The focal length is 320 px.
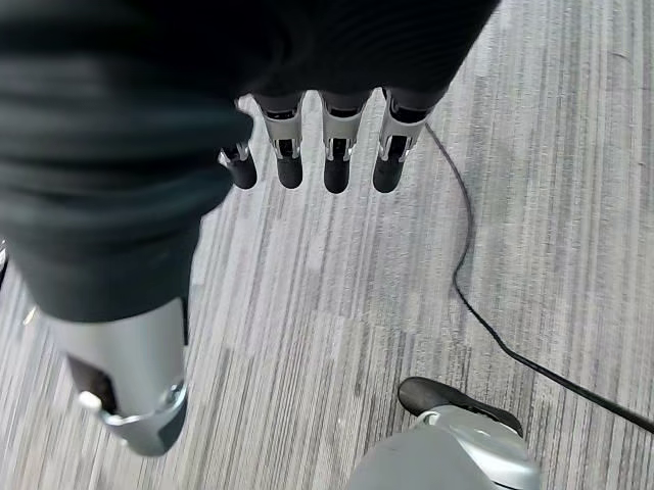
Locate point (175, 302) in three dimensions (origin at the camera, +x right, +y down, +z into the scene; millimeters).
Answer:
(-27, 9, 65)

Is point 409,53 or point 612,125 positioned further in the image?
point 612,125

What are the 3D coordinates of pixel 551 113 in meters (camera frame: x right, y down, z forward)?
(0.420, -0.257, 0.567)

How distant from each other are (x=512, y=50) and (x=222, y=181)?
0.766 m

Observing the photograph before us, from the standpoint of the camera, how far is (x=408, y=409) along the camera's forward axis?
565 mm

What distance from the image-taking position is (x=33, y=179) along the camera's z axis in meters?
0.049

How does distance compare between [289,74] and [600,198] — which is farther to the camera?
[600,198]

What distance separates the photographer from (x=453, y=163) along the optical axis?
59.9 centimetres

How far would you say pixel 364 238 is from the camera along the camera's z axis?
631 mm

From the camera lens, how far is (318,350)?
63.6 cm

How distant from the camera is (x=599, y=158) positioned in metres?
0.549

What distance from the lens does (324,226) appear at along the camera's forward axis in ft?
2.181

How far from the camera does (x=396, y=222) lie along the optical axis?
24.15 inches

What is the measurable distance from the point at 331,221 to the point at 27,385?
116.0 centimetres

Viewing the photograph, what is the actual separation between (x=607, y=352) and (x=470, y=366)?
0.204m

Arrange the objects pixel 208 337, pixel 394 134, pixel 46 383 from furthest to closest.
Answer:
1. pixel 46 383
2. pixel 208 337
3. pixel 394 134

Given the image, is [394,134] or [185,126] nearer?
[185,126]

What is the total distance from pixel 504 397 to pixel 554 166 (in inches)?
15.81

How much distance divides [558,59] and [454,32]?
2.388 ft

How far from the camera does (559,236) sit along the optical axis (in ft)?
1.785

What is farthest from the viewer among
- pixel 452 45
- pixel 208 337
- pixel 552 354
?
pixel 208 337

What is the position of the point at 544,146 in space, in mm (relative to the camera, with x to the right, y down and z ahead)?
(403, -197, 561)

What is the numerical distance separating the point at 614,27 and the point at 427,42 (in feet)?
2.650
